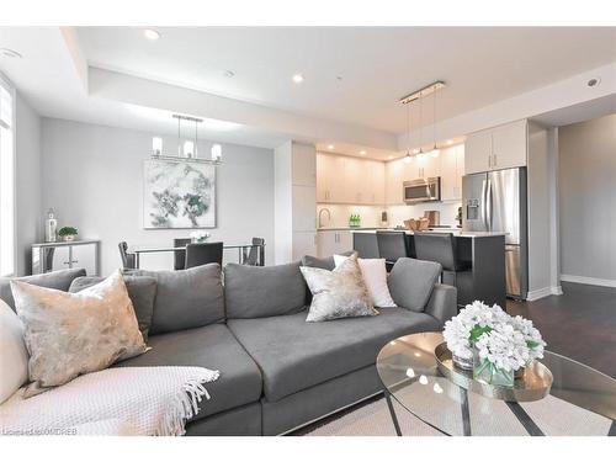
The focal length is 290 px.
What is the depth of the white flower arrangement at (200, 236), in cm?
373.0
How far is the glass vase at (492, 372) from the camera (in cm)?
111.9
